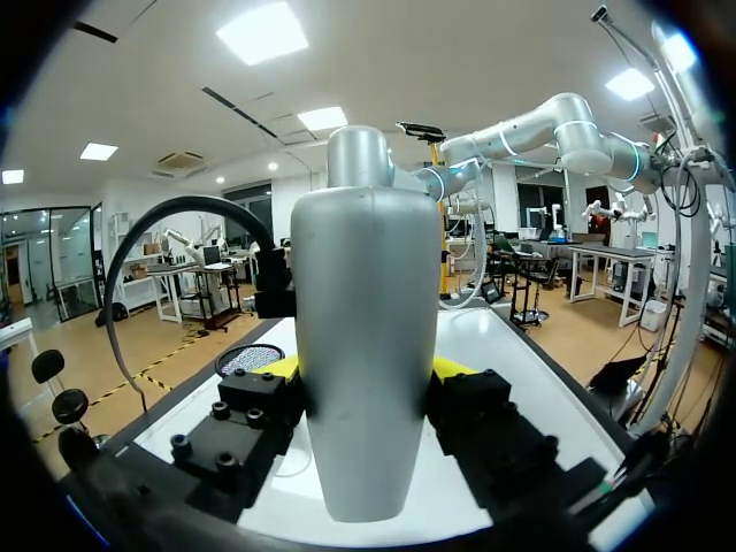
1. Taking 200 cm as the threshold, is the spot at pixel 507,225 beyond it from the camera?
Yep
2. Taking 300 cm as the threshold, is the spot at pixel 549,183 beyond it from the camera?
Yep
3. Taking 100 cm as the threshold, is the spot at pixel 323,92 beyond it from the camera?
Yep
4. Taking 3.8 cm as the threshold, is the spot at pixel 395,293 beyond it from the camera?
Yep
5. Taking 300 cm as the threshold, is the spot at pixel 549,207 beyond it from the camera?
Yep
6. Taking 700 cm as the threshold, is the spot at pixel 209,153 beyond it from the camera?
Nope
